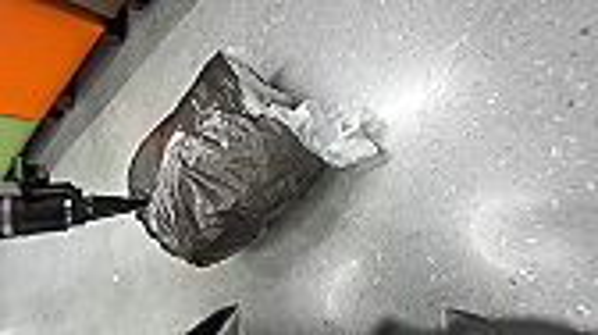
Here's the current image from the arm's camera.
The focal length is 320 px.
### Can you tell how far the spot at x=65, y=222 is from the camera (centimetres)?
47.0cm

### Please tell me the depth of the spot at x=507, y=176 as seen from the camera. Give it in centimetres.
41.2cm

### What depth would a depth sensor at the camera report for the spot at x=172, y=315 (centimetres)?
80.0cm

